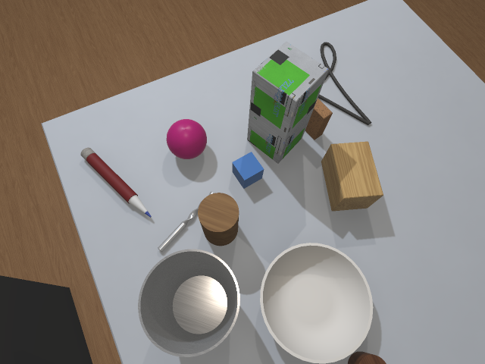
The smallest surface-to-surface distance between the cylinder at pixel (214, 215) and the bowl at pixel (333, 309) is 5.2 cm.
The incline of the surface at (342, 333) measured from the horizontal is 44°.
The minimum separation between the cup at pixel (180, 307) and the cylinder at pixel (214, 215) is 2.6 cm.
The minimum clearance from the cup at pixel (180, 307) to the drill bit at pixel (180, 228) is 4.1 cm.
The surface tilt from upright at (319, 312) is 90°.
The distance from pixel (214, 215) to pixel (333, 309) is 17.3 cm.
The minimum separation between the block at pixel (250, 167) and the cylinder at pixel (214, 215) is 3.9 cm.
